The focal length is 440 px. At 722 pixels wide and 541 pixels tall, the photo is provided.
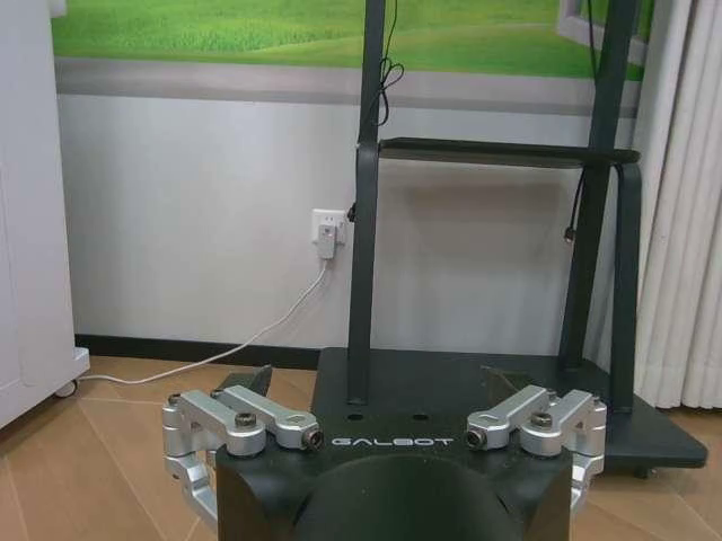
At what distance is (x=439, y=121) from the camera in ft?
3.546

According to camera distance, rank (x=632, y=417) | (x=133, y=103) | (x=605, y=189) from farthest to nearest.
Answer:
(x=133, y=103)
(x=605, y=189)
(x=632, y=417)

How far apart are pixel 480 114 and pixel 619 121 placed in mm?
339

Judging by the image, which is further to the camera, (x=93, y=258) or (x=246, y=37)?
(x=93, y=258)

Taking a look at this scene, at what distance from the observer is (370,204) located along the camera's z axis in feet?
2.772

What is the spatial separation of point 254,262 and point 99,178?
1.474 feet

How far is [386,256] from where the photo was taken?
3.769ft

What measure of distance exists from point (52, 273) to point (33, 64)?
0.386 metres

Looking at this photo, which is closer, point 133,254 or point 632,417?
point 632,417

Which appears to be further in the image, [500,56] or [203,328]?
[203,328]

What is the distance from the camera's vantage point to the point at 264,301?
1183 mm

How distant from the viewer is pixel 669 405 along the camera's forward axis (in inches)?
40.23

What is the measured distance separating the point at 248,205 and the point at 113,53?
0.488 m

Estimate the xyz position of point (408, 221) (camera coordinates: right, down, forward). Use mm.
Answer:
(136, -134, 1130)

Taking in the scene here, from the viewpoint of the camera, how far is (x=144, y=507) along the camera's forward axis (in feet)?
2.236

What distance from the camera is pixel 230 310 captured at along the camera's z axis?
3.909 feet

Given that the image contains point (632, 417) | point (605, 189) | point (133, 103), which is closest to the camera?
point (632, 417)

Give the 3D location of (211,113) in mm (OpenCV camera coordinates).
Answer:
(-357, -399, 1092)

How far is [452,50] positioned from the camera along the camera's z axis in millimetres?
1047

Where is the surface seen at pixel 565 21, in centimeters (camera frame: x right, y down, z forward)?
(49.3, -59.3, 102.8)

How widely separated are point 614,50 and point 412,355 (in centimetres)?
81.9

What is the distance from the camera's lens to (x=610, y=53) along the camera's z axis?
93.6cm

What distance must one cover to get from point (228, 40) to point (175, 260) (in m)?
0.568
